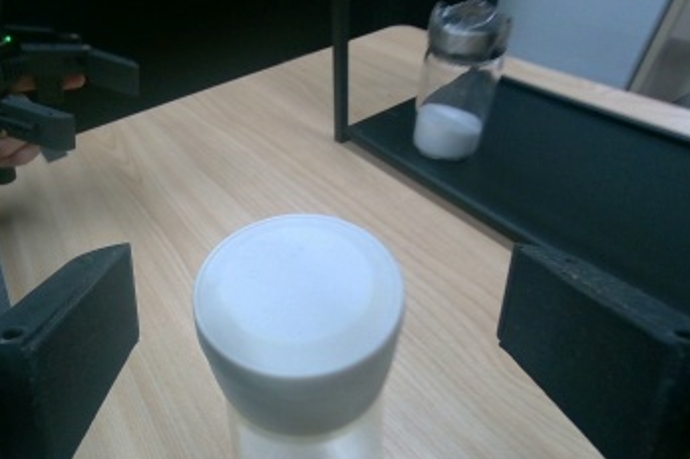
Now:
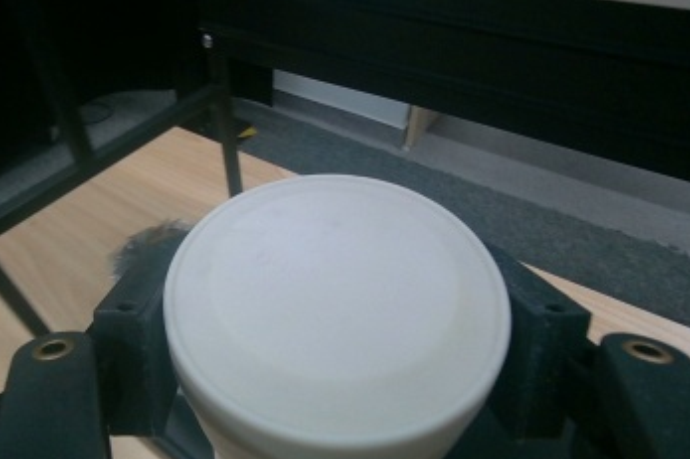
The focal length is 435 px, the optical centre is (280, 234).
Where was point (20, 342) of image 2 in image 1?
[263, 135]
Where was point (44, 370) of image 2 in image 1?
on the gripper
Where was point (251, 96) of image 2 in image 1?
hidden
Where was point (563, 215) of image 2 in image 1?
out of view
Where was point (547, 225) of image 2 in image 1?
out of view
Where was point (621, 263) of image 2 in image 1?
out of view
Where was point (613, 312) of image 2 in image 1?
out of view
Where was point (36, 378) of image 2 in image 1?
on the gripper
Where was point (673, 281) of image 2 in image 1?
out of view
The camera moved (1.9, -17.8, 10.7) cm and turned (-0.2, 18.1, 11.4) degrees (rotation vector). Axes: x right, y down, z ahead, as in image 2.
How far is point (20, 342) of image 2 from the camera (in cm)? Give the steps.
In image 1: (263, 135)
Lens distortion: small
Without the rotation = (263, 135) rotated by (0.2, -18.1, -11.4) degrees = (98, 146)
Shift in y = 146 - 342 = -196 px
Pixels from centre = 146 - 234 = -88 px
Depth = (focal length * move down - pixels from centre * move ahead) / shift = (435 * (-17.8) - (-88) * 10.7) / (-196) = (-7743 - (-941.6)) / (-196) = -6801.4 / (-196) = 34.7 cm
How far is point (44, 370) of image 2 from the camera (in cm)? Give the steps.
In image 1: it moves with the camera, so can't triangulate
Depth ≈ 6.1 cm
